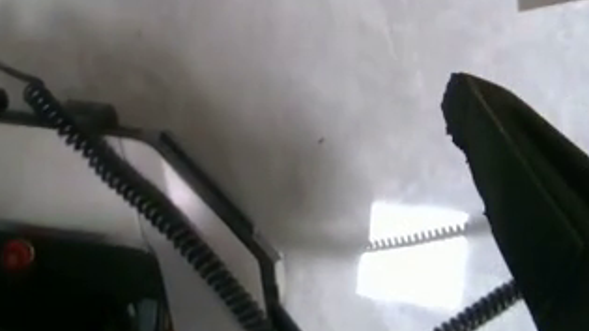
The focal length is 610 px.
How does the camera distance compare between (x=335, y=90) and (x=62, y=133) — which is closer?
(x=62, y=133)

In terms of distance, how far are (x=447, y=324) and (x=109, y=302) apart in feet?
1.256

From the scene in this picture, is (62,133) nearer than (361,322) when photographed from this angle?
Yes

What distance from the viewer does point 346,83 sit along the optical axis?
2.483ft

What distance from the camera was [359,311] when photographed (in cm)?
79.1

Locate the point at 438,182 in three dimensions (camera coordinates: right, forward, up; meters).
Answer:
(0.164, 0.774, -0.017)

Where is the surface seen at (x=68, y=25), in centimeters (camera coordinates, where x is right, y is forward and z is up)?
(-28.6, 73.3, 17.8)

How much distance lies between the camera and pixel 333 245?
2.548 feet

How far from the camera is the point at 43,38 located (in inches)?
29.01

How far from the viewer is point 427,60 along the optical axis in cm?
75.3

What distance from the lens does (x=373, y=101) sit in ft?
2.504

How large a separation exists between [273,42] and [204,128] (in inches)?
5.33

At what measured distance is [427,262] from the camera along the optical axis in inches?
30.69

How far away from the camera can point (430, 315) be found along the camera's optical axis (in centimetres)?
79.5

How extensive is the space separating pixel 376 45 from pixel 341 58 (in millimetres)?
44

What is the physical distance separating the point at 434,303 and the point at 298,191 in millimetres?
206

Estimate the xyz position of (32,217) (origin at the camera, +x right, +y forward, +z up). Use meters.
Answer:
(-0.248, 0.556, -0.051)

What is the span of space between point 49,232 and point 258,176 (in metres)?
0.282

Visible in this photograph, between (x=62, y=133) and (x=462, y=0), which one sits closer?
(x=62, y=133)

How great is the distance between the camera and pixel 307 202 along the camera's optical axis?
769mm

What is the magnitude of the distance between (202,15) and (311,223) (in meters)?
0.285
